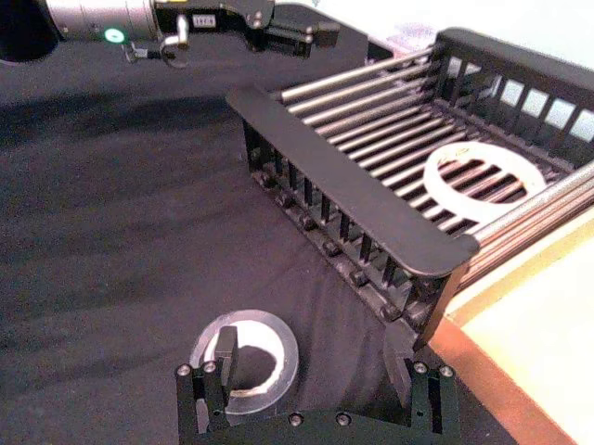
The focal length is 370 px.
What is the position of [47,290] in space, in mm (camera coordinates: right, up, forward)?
(-184, -46, 265)

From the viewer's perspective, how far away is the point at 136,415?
20.3 centimetres

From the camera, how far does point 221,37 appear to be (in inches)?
25.35

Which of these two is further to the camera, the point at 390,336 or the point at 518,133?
the point at 518,133

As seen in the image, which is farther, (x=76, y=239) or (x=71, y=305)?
(x=76, y=239)

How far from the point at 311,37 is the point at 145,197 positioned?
0.20 meters

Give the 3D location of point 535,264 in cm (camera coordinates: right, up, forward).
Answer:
(15.6, -2.4, 23.9)

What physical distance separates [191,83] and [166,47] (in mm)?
214

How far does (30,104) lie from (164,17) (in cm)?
30.0

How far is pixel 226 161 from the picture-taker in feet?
1.23

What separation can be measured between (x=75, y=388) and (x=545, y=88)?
1.346 feet

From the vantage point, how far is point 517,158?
31.6 centimetres

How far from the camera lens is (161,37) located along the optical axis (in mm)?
318

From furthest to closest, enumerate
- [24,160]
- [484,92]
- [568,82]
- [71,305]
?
1. [484,92]
2. [24,160]
3. [568,82]
4. [71,305]

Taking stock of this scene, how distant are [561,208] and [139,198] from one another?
0.33 m

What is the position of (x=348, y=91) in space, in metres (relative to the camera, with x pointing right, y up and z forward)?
(0.046, 0.128, 0.340)

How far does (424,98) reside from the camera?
406 millimetres

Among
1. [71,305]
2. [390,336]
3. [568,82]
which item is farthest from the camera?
[568,82]

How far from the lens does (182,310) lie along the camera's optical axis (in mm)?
251

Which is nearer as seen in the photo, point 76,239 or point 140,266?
point 140,266

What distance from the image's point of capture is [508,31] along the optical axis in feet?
1.40

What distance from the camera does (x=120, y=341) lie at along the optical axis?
9.26 inches

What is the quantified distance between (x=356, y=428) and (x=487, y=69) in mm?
349
